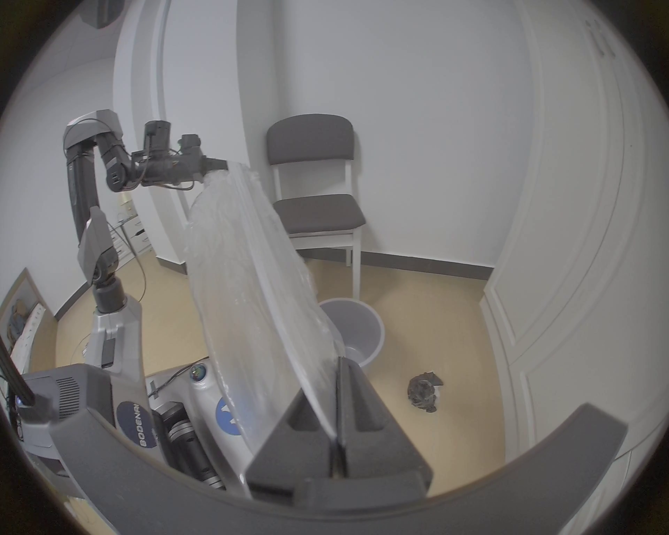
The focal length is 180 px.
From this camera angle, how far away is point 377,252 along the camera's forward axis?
3.334 ft

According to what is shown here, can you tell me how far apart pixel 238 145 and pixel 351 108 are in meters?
0.512

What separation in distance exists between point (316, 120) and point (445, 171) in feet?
1.978

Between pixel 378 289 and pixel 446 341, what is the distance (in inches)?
15.98

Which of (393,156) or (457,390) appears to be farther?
(393,156)

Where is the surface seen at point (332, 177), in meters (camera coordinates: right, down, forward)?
(-0.010, -0.450, 0.836)

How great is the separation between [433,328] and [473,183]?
0.677 metres

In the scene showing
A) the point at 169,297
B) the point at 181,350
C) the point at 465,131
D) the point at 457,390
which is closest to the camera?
the point at 457,390

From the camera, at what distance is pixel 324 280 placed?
0.991 meters

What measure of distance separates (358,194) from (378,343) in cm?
71.5

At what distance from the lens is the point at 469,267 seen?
2.871 feet

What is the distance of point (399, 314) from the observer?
30.18 inches

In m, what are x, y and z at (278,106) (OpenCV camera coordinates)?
(-0.280, -0.808, 0.685)

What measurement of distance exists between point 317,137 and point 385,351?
908 millimetres

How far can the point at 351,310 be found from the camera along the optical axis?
544 millimetres

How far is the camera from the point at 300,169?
2.773 ft

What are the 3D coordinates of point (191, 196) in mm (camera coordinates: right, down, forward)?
(-886, -444, 888)

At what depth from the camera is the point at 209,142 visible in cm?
60.8

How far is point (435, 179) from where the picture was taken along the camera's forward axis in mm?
703

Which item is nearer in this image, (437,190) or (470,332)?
(470,332)

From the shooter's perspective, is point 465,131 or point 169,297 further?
point 169,297

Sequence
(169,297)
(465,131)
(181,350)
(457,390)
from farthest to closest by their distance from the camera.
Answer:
(169,297)
(181,350)
(465,131)
(457,390)

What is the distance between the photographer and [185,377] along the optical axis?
12.44 inches
